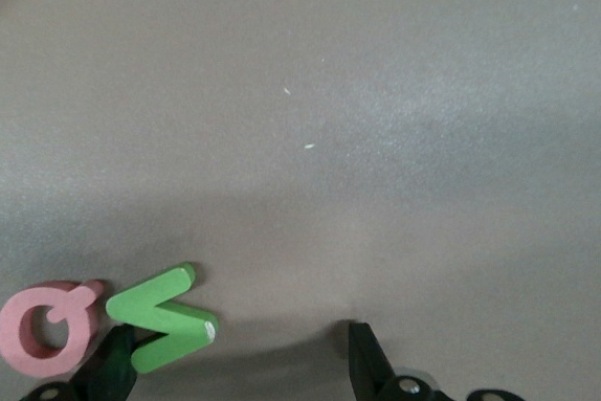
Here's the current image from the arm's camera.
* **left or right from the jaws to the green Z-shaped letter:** left
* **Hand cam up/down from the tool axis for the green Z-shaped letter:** up
